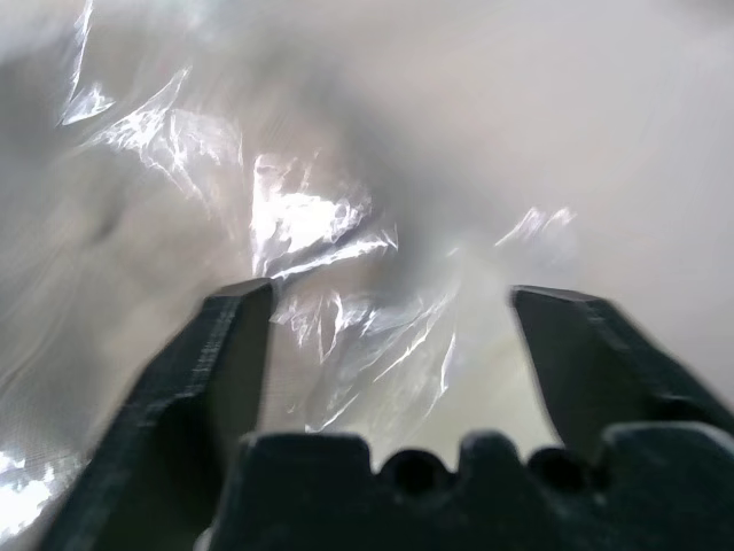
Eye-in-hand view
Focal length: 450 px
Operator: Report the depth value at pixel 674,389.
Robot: 2.4 in
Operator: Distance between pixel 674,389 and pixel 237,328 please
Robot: 2.5 in
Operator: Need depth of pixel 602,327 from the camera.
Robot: 2.8 in
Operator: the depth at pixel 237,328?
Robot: 2.8 in
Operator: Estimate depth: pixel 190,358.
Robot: 2.5 in
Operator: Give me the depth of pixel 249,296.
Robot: 3.1 in
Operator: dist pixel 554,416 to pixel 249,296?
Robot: 2.4 in
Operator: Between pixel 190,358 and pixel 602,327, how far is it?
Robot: 2.5 in
